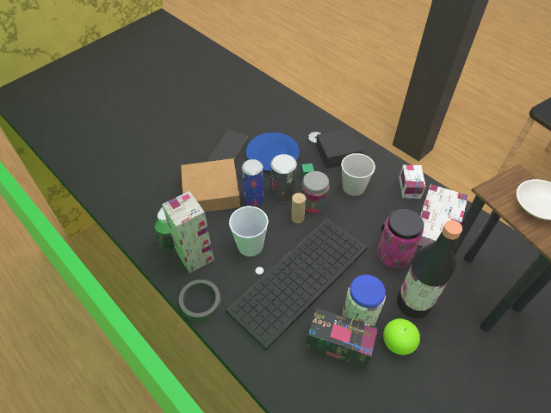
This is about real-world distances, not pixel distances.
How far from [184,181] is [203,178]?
2.02 inches

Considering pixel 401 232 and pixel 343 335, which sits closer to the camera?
pixel 343 335

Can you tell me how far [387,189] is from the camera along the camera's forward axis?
1.302 metres

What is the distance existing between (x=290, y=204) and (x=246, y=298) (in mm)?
307

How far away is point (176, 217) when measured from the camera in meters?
0.996

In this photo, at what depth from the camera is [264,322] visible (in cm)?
104.9

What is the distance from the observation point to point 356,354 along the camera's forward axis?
0.966m

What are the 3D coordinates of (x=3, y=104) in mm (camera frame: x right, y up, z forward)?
(-908, 341, 1526)

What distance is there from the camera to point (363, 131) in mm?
2707

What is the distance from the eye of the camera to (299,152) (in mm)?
1365

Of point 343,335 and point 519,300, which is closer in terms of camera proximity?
point 343,335

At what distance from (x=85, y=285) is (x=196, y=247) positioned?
453 mm

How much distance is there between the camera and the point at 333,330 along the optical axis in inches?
38.68

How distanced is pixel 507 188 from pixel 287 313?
50.9 cm

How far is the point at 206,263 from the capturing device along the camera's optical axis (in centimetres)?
115.4

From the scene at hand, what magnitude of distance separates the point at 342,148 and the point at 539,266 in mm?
619

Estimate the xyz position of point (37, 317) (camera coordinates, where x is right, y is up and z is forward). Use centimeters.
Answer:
(-104.1, -48.5, 200.7)

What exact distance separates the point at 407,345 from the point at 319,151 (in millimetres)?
608

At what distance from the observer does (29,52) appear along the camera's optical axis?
5.213ft

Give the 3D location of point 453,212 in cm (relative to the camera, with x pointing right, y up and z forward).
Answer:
(44.0, -1.4, 120.7)
